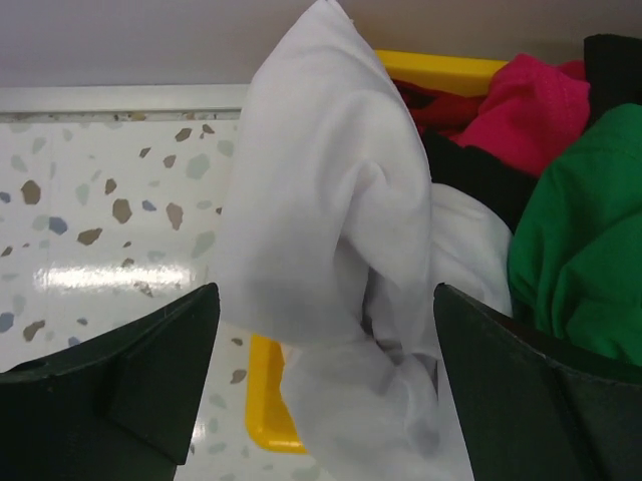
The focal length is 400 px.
(1) farther from camera: the spot at pixel [622, 265] than the spot at pixel [335, 364]?
Solution: no
(2) Depth-wise, which is further back, the spot at pixel [111, 327] or the spot at pixel [472, 19]?
Solution: spot at pixel [111, 327]
(3) What is the Euclidean distance between the spot at pixel [111, 327] and the spot at pixel [87, 200]? Use cm. Roughly is fine. Just the number.
Solution: 10
(4) I want to know how far the spot at pixel [87, 200] is from the camera. Use cm. Roughly is fine. Just the number.
Solution: 30
(5) Depth of the spot at pixel [583, 414] from the viewer? Use cm. Roughly is fine. Just the number.
Solution: 6
(6) The spot at pixel [460, 121] — depth? Use cm. Roughly is fine. Just the number.
Solution: 26
